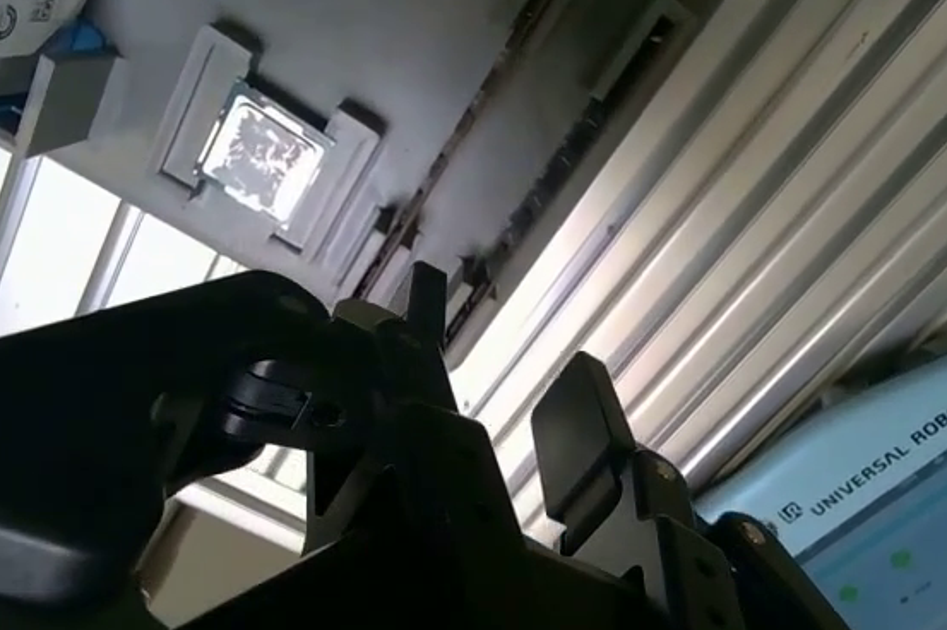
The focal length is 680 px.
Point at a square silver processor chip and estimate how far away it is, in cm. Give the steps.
Pixel: (262, 154)
Edges: (217, 128), (308, 185)
Size in pixels = sqrt((308 - 217)**2 + (185 - 128)**2) = 107 px
Physical size ~ 3.5 cm
Distance from the camera = focal length * physical size / size in pixels = 680 * 3.5 / 107 = 22.2 cm
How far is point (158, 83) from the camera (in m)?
0.23
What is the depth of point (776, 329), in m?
0.28
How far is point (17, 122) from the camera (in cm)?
20.6
